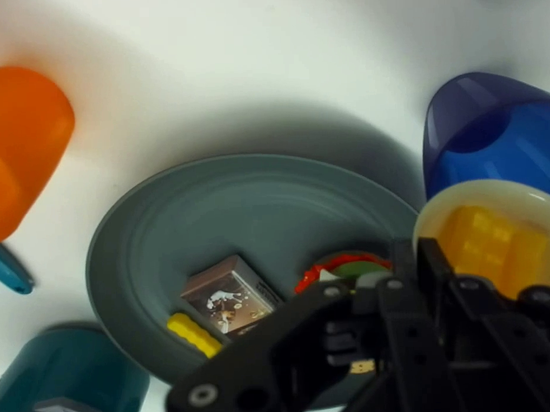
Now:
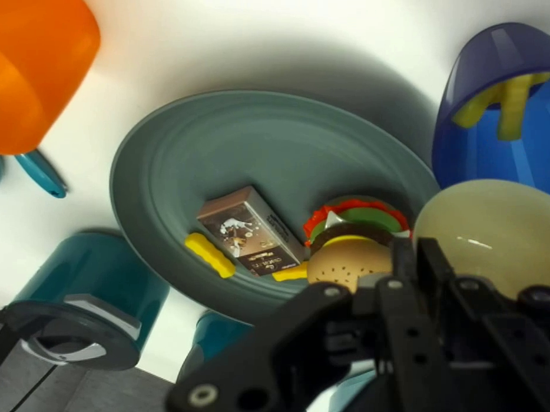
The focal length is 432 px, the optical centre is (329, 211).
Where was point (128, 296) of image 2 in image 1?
[104, 396]
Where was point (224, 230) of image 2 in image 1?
[211, 304]
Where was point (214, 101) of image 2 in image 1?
[196, 170]
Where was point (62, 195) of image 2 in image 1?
[28, 290]
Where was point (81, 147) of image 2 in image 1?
[51, 236]
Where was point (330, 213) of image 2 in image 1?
[322, 272]
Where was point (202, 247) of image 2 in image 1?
[186, 327]
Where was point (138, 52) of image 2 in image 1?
[114, 132]
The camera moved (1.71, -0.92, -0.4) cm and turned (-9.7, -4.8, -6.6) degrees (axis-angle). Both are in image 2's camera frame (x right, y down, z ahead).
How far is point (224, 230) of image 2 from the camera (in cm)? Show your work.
In image 1: (211, 304)
Lens distortion: small
Corrected for the turn = (211, 304) rotated by (9.7, 4.8, 6.6) degrees = (246, 217)
Shift in x = 246 - 224 = 22 px
Pixels from centre = 246 - 329 = -83 px
Depth = (focal length * move right - pixels from centre * move ahead) / shift = (432 * 1.71 - (-83) * (-0.4)) / 22 = (738.72 - 33.2) / 22 = 705.52 / 22 = 32.1 cm
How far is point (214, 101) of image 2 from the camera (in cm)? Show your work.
In image 1: (196, 170)
Lens distortion: small
Corrected for the turn = (196, 170) rotated by (9.7, 4.8, 6.6) degrees = (241, 83)
Shift in x = 241 - 214 = 27 px
Pixels from centre = 241 - 329 = -88 px
Depth = (focal length * move right - pixels from centre * move ahead) / shift = (432 * 1.71 - (-88) * (-0.4)) / 27 = (738.72 - 35.2) / 27 = 703.52 / 27 = 26.1 cm
